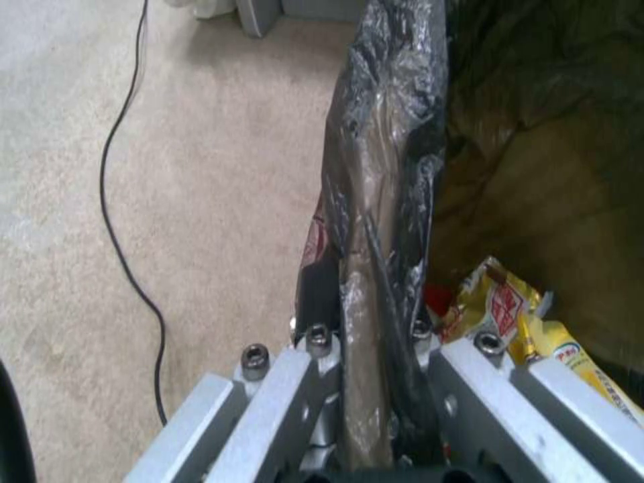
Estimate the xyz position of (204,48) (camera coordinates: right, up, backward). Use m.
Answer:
(-0.273, 0.345, -0.756)

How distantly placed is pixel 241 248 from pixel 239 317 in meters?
0.092

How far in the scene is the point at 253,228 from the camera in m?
0.563

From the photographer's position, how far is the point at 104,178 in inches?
24.60

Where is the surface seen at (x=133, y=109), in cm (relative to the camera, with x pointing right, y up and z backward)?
(-40.3, 21.8, -69.3)

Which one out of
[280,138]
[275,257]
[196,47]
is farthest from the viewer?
[196,47]

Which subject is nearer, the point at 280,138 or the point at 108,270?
the point at 108,270

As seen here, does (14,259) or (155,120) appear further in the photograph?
(155,120)

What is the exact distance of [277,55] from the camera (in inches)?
28.75

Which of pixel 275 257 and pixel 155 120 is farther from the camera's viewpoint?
pixel 155 120

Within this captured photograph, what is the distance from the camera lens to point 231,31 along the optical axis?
2.536 ft

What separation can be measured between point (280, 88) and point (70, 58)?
0.534 meters

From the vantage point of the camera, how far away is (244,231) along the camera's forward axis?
56.2 centimetres

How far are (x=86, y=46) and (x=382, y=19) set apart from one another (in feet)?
3.069

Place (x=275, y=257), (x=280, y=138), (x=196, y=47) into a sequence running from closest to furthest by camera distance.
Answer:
(x=275, y=257)
(x=280, y=138)
(x=196, y=47)

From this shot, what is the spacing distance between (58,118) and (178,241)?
1.321ft

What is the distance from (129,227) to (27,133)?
1.118 ft

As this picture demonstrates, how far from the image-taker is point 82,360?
0.492 m

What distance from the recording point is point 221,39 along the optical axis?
2.502 feet

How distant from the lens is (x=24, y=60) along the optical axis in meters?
0.788

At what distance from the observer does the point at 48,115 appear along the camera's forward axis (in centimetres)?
70.2

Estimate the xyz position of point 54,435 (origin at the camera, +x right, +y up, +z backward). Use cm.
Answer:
(-37.6, -20.2, -45.3)

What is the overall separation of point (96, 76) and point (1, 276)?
385 mm
